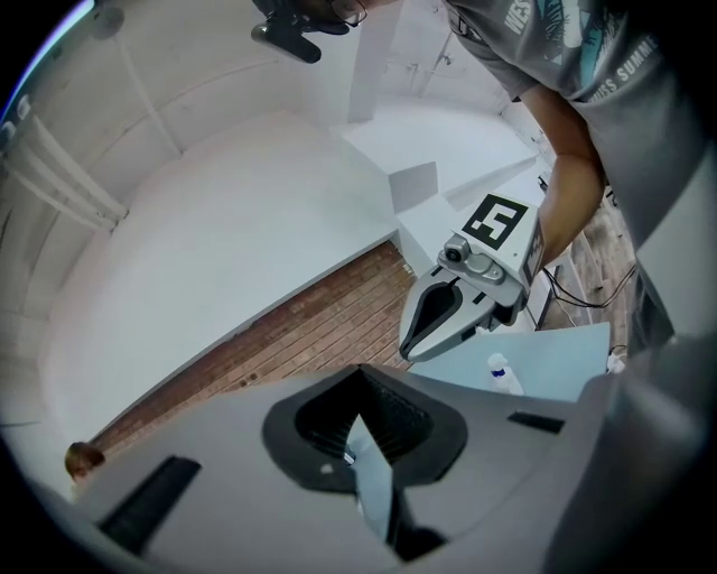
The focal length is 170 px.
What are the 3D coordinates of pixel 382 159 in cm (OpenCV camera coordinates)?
(11.6, -63.5, 73.7)

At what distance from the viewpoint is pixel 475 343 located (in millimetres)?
666

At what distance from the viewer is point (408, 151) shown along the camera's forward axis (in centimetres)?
79.5

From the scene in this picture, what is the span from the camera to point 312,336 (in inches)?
31.95

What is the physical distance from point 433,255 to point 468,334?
2.467 feet

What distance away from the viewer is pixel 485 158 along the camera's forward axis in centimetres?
135.8

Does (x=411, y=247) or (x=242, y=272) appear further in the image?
(x=411, y=247)

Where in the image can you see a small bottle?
(503,372)

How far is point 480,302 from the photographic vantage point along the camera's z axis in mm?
142

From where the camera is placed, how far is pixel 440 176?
3.456 ft

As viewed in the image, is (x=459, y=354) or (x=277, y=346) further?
(x=277, y=346)

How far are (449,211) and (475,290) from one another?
1.01m

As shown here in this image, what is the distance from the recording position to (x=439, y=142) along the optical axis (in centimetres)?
122.4

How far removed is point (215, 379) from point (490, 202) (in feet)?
3.89

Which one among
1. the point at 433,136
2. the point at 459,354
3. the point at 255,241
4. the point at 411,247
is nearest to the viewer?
the point at 459,354

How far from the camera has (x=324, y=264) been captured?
78.0cm

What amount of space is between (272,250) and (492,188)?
1.89m

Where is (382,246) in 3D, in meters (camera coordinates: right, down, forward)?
(0.140, -0.238, 1.006)
